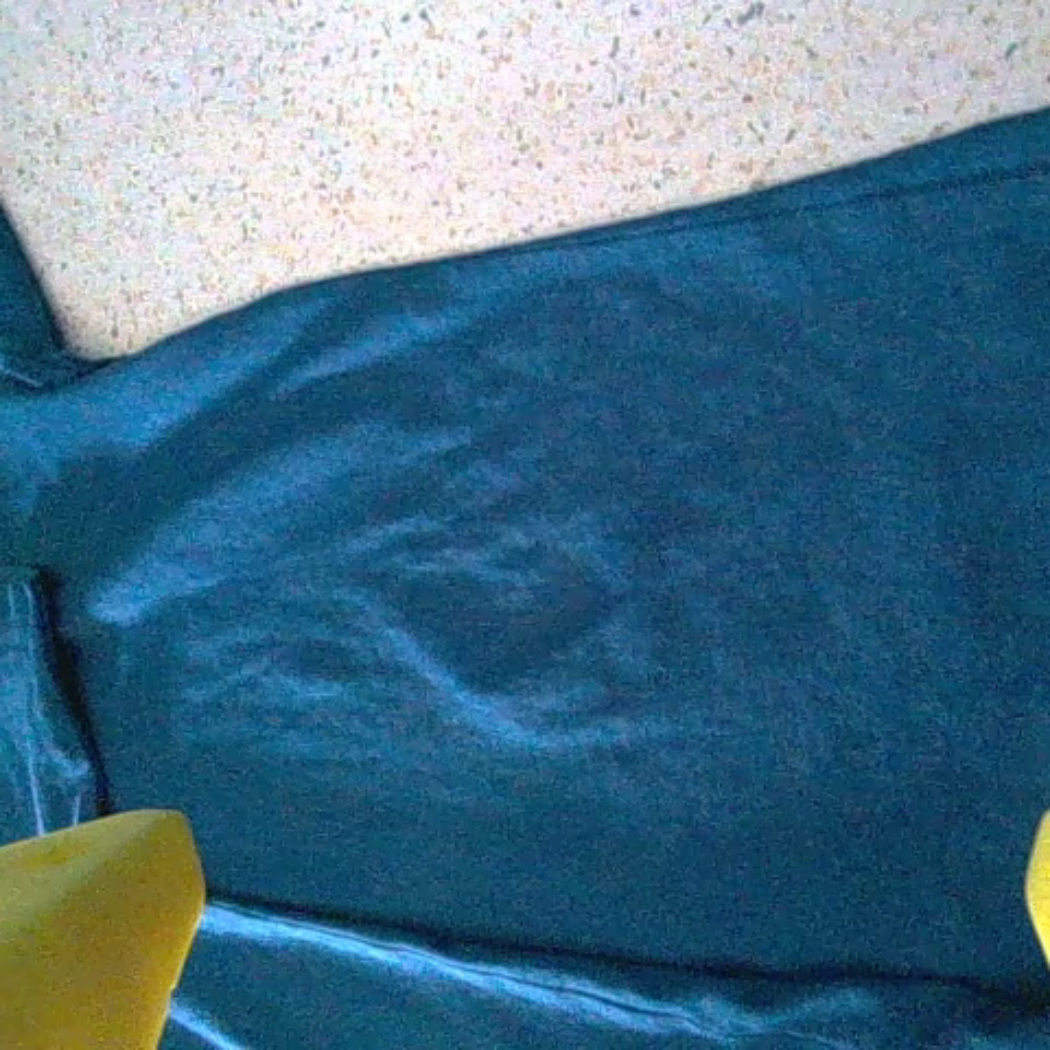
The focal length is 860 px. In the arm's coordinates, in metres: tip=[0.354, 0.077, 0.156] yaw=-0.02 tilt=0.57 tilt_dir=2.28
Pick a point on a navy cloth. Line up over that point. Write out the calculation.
Navy cloth: at (617, 624)
Going straight down, the gripper lands at: (822, 642)
Gap right in the image: about -0.058 m
Gap up in the image: about 0.002 m
Image right, in the arm's axes = (cos(yaw), sin(yaw)) = (cos(-0.02), sin(-0.02)) = (1.000, -0.020)
Image up, in the arm's axes = (-sin(yaw), cos(yaw)) = (0.020, 1.000)
Move = gap right * image right + gap up * image up = -0.058 * (1.000, -0.020) + 0.002 * (0.020, 1.000) = (-0.058, 0.003) m
Target = tip + move = (0.354, 0.077) + (-0.058, 0.003) = (0.296, 0.080) m
Length of the move = sqrt((-0.058)^2 + 0.003^2) = 0.058 m
Lined up before moving (within 0.02 m)? 0.058 >= 0.02, so no
